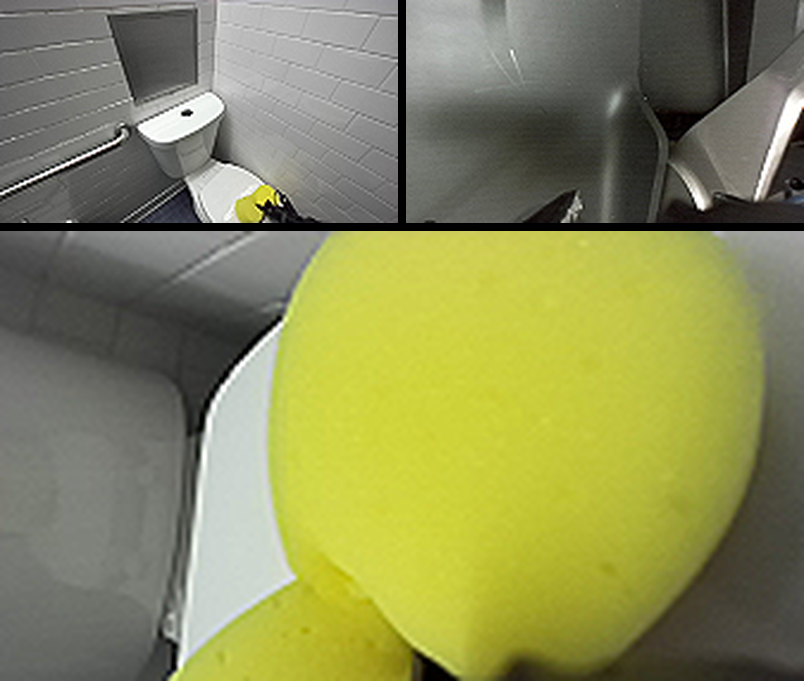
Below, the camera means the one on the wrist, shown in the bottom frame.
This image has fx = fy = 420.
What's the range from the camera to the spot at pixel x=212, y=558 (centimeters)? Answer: 32.5 centimeters.
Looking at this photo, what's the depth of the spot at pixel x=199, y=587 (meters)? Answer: 0.330 meters.
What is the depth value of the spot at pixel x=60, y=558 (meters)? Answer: 0.346 meters.
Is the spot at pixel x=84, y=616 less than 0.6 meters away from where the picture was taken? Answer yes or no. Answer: Yes.
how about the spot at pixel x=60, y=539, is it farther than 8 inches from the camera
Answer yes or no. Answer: Yes.
